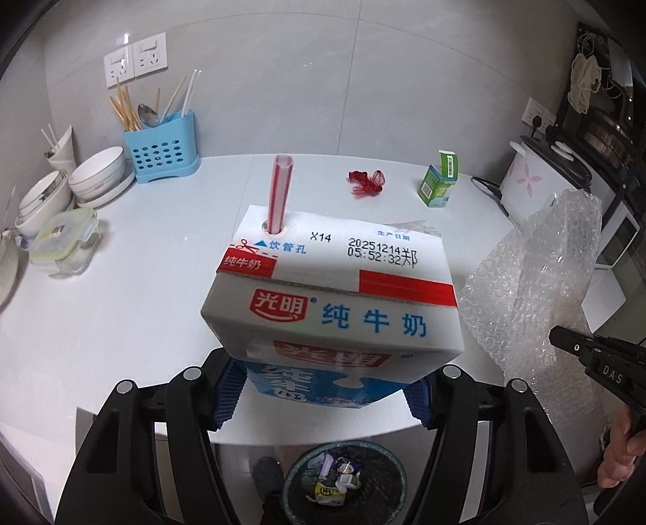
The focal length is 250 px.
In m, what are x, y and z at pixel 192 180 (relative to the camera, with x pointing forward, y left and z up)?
(0.444, 0.263, 0.176)

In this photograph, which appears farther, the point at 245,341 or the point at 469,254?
the point at 469,254

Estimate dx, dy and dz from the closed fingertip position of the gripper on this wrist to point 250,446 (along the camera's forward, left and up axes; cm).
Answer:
(5.5, 6.7, -13.9)

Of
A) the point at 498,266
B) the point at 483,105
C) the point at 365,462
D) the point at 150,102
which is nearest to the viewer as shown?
the point at 498,266

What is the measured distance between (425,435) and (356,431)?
3.138 ft

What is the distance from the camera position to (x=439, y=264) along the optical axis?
7.0 centimetres

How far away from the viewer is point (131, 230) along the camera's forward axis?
341 mm

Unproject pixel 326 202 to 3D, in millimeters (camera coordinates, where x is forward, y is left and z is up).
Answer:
(427, -11, 111)

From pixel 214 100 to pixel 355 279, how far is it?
539 mm

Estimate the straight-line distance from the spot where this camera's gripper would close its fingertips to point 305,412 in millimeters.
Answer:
139

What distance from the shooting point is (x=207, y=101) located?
0.398m

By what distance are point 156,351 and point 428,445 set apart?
1116 mm

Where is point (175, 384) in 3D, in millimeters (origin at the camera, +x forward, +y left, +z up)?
(64, 47, -38)

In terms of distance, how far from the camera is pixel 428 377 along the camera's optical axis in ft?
0.239

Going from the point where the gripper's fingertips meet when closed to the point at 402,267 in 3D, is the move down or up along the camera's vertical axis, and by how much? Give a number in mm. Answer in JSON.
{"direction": "up", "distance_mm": 34}

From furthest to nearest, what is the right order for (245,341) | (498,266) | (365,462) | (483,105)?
(365,462) > (483,105) > (498,266) > (245,341)

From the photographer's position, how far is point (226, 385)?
0.243 feet

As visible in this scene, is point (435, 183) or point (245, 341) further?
point (435, 183)

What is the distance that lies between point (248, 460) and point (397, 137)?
1.176 meters

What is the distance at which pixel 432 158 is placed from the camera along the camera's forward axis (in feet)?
1.852

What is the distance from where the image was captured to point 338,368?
0.230ft

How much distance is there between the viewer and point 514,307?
0.516 ft

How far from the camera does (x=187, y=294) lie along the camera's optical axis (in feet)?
0.927

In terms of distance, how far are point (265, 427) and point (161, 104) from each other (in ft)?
1.998

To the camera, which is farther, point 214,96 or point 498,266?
point 214,96

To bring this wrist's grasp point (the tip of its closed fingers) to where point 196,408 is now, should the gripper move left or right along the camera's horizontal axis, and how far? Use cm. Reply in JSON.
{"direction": "left", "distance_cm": 3.7}

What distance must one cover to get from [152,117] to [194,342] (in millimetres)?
411
